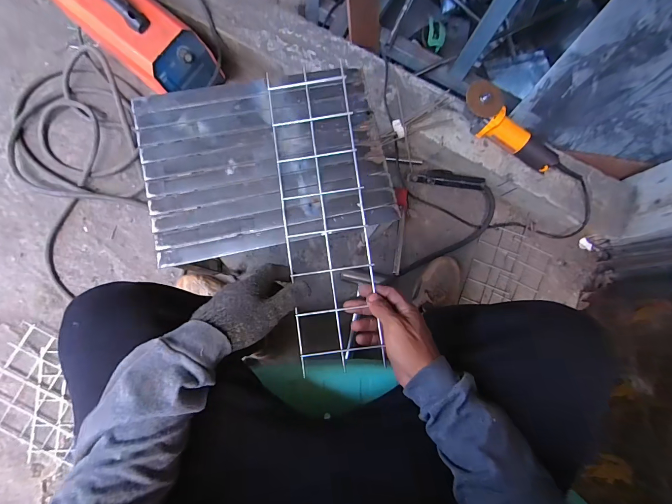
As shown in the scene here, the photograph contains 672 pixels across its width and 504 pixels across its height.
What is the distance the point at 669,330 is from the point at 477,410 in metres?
0.557

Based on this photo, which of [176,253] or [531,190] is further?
[531,190]

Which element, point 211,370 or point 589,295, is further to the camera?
point 589,295

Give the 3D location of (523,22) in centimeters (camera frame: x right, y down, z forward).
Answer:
(61.8, -75.2, 106.9)

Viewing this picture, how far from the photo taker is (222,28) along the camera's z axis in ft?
2.694

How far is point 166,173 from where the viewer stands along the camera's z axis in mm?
466

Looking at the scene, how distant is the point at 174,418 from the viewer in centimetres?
29.6

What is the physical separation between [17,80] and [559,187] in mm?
1447

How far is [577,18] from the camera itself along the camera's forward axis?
108.2cm

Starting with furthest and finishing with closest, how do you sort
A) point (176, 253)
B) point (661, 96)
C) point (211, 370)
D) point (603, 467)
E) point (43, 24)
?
point (43, 24), point (661, 96), point (603, 467), point (176, 253), point (211, 370)

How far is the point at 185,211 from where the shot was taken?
0.462 m

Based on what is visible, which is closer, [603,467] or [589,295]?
[603,467]

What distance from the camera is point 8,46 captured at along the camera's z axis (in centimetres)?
89.6

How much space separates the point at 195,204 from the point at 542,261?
87.2 cm

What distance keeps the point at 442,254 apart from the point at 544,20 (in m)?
1.020

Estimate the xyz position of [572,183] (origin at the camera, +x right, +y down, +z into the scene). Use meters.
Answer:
(0.601, -0.174, 0.821)

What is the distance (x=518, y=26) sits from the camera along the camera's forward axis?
1.078 m

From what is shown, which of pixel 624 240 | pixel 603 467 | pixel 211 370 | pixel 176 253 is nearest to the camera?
pixel 211 370

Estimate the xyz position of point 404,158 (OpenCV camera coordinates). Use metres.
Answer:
(0.186, -0.253, 0.886)

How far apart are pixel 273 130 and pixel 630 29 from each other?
75.1 centimetres

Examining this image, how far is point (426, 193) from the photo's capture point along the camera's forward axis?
2.962 ft

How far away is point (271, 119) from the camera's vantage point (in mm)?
482

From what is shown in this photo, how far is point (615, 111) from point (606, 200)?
22.1 centimetres
